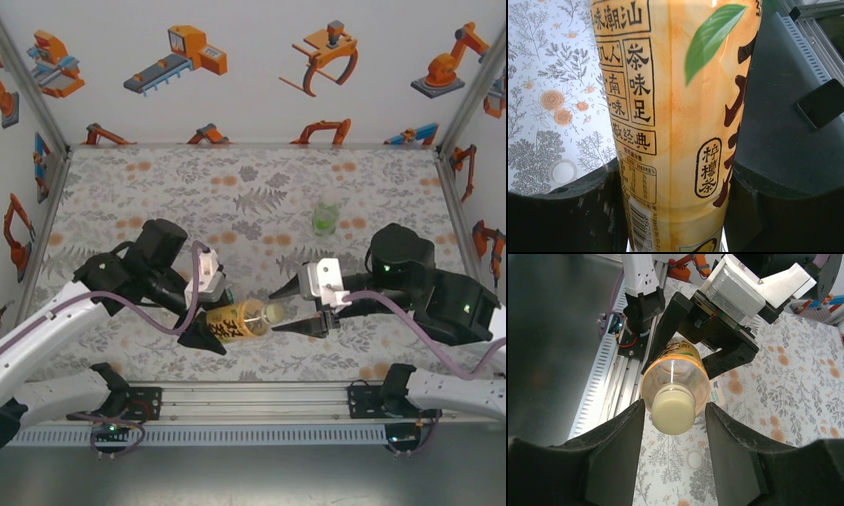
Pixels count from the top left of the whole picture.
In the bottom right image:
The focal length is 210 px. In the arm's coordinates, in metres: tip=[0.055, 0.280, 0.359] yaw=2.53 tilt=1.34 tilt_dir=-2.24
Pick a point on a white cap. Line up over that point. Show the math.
White cap: at (673, 410)
Where the gripper would land: (674, 405)
Offset right in the image ~ -0.003 m
Offset up in the image ~ -0.007 m
Image right, in the arm's axes = (cos(yaw), sin(yaw)) = (cos(2.53), sin(2.53)) = (-0.819, 0.574)
Image up, in the arm's axes = (-sin(yaw), cos(yaw)) = (-0.574, -0.819)
Move = offset right * image right + offset up * image up = -0.003 * (-0.819, 0.574) + (-0.007) * (-0.574, -0.819) = (0.006, 0.004) m
New position = tip + move = (0.055, 0.280) + (0.006, 0.004) = (0.061, 0.284) m
Length of the move = sqrt(0.006**2 + 0.004**2) = 0.007 m
Lined up to begin with (within 0.02 m)? 0.007 < 0.02, so yes
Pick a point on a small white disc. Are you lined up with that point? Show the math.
Small white disc: at (694, 459)
Where the gripper would land: (674, 405)
Offset right in the image ~ 0.132 m
Offset up in the image ~ -0.004 m
Image right, in the arm's axes = (cos(yaw), sin(yaw)) = (cos(2.53), sin(2.53)) = (-0.819, 0.574)
Image up, in the arm's axes = (-sin(yaw), cos(yaw)) = (-0.574, -0.819)
Move = offset right * image right + offset up * image up = 0.132 * (-0.819, 0.574) + (-0.004) * (-0.574, -0.819) = (-0.106, 0.079) m
New position = tip + move = (0.055, 0.280) + (-0.106, 0.079) = (-0.051, 0.359) m
Length of the move = sqrt((-0.106)**2 + 0.079**2) = 0.132 m
Lined up (within 0.02 m)? 0.132 >= 0.02, so no
